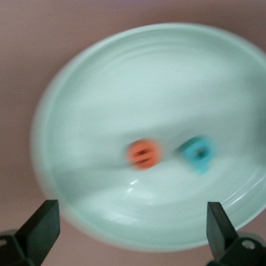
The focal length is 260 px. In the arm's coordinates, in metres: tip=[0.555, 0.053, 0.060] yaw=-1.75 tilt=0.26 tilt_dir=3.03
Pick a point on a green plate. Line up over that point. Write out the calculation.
Green plate: at (98, 94)
Where the gripper would land: (137, 162)
Error right in the picture ~ -0.027 m
Error up in the picture ~ 0.059 m
Picture right, in the arm's axes = (cos(yaw), sin(yaw)) = (cos(-1.75), sin(-1.75)) = (-0.178, -0.984)
Picture up, in the arm's axes = (-sin(yaw), cos(yaw)) = (0.984, -0.178)
Move = error right * picture right + error up * picture up = -0.027 * (-0.178, -0.984) + 0.059 * (0.984, -0.178) = (0.063, 0.016) m
Goal = tip + move = (0.555, 0.053) + (0.063, 0.016) = (0.618, 0.069) m
Length of the move = sqrt(0.063**2 + 0.016**2) = 0.065 m
Lined up before moving (within 0.02 m)? 0.065 >= 0.02, so no
